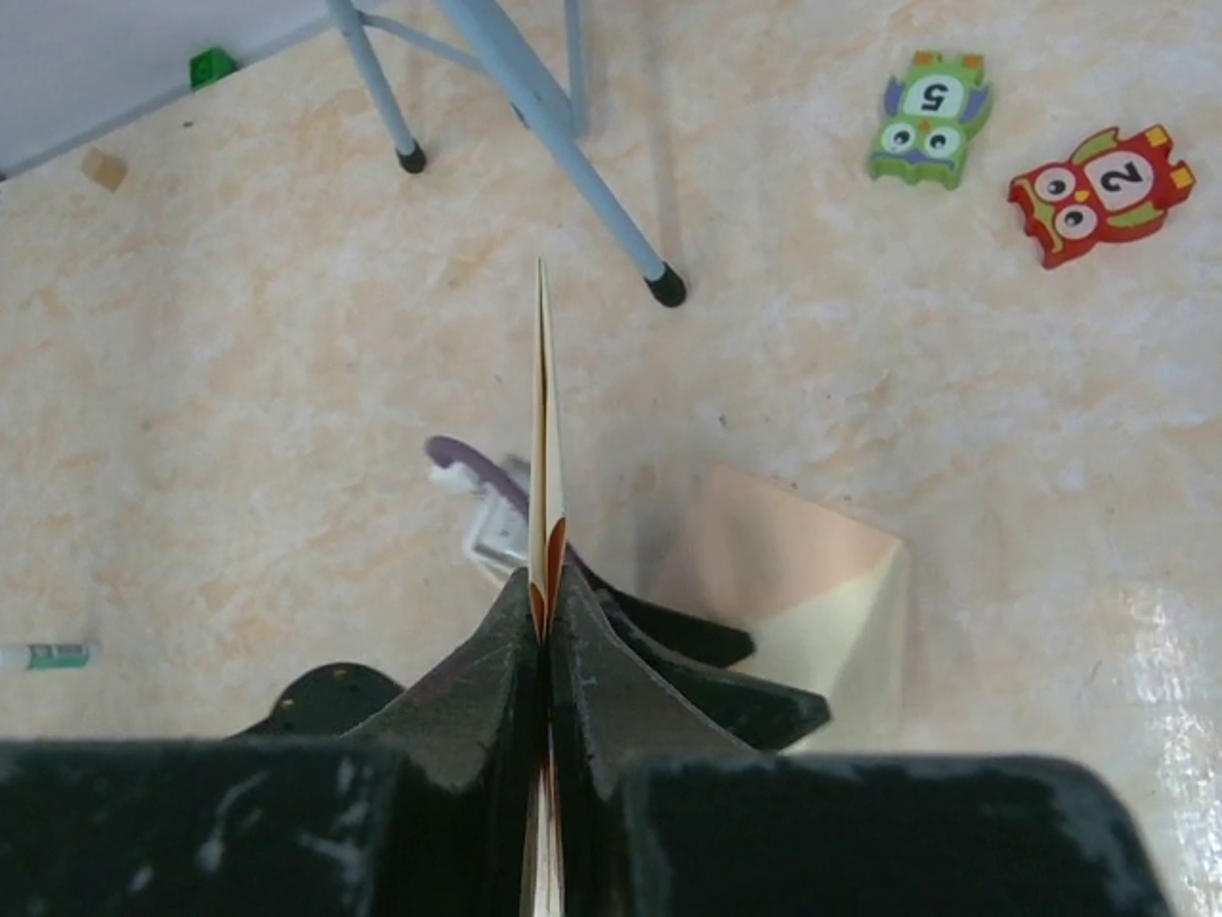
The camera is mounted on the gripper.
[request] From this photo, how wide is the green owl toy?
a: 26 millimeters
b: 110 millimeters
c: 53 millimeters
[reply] c
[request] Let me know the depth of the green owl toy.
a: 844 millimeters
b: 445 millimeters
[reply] b
